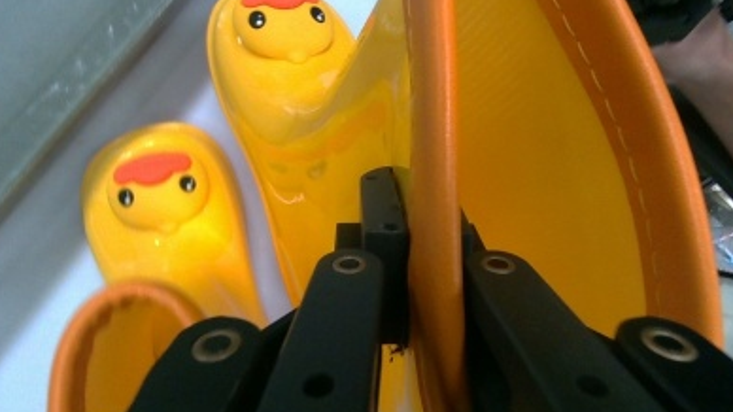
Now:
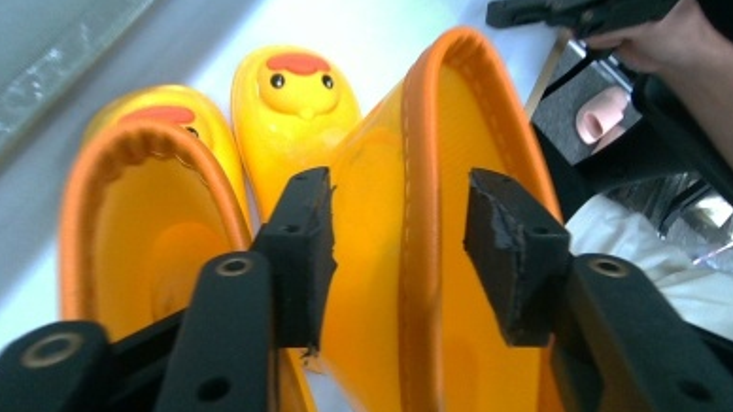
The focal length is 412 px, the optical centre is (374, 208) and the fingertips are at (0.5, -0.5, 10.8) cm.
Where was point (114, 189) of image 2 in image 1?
[101, 340]
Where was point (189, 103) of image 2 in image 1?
[186, 146]
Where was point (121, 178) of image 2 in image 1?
[109, 325]
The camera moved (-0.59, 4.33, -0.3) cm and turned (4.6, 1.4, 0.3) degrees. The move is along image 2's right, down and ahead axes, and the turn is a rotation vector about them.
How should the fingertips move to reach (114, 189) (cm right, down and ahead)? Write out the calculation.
In image 1: (101, 340)
Lens distortion: small
Without the rotation = (101, 340) rotated by (-4.6, -1.4, -0.3) degrees = (78, 382)
Shift in y = 382 - 189 = 193 px
Pixels from centre = 382 - 208 = 174 px
Depth = (focal length * move down - pixels from centre * move ahead) / shift = (412 * 4.33 - 174 * (-0.3)) / 193 = (1783.96 - (-52.2)) / 193 = 1836.16 / 193 = 9.5 cm
Right of the camera = (x - centre x) * depth / focal length = (114 - 374) * 9.5 / 412 = -6.0 cm
Down from the camera = (y - centre y) * depth / focal length = (189 - 208) * 9.5 / 412 = -0.4 cm
From the fingertips = (right, down, depth) - fingertips = (-6.0, -0.4, 9.5) - (0.5, -0.5, 10.8) = (-6.5, 0.1, -1.3) cm
Between the fingers? no
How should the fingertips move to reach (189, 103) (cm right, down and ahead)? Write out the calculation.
In image 1: (186, 146)
Lens distortion: small
Without the rotation = (186, 146) rotated by (-4.6, -1.4, -0.3) degrees = (175, 180)
Shift in y = 180 - 103 = 77 px
Pixels from centre = 180 - 208 = -28 px
Depth = (focal length * move down - pixels from centre * move ahead) / shift = (412 * 4.33 - (-28) * (-0.3)) / 77 = (1783.96 - 8.4) / 77 = 1775.56 / 77 = 23.1 cm
Right of the camera = (x - centre x) * depth / focal length = (189 - 374) * 23.1 / 412 = -10.4 cm
Down from the camera = (y - centre y) * depth / focal length = (103 - 208) * 23.1 / 412 = -5.9 cm
From the fingertips = (right, down, depth) - fingertips = (-10.4, -5.9, 23.1) - (0.5, -0.5, 10.8) = (-10.9, -5.4, 12.3) cm
Between the fingers? no
